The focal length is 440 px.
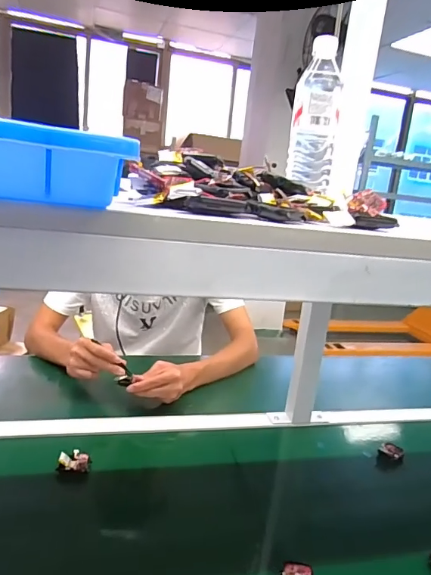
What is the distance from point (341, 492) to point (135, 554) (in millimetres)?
498

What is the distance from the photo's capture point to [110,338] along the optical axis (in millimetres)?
1130

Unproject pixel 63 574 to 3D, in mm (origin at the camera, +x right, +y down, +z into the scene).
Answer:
(-309, 585, 892)

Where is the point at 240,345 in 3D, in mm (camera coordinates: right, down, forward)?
(60, 137, 1035)

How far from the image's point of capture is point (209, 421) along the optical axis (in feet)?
2.741

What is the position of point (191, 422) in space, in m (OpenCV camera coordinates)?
(-0.046, 0.260, 0.842)

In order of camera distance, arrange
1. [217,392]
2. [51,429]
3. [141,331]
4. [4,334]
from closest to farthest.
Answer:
[51,429], [217,392], [141,331], [4,334]

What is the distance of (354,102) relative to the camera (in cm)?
72.1

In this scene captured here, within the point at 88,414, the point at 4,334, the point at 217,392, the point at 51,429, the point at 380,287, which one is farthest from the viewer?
the point at 4,334

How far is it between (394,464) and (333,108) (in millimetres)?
583

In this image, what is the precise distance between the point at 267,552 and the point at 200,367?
394mm

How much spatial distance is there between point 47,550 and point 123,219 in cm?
88.6

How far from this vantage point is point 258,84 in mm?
2652

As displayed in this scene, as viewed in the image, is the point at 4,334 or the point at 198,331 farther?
the point at 4,334

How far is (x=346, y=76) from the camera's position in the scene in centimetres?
71.8

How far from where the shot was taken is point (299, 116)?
58.9 centimetres

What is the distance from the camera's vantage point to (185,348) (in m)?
1.186

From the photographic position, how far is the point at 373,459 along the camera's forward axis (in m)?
0.754

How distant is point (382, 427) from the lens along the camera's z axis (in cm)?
83.8

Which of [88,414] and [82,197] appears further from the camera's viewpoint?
[88,414]

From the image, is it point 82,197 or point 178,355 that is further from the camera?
point 178,355

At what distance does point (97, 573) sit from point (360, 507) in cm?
57.6

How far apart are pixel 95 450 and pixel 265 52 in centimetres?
243.1
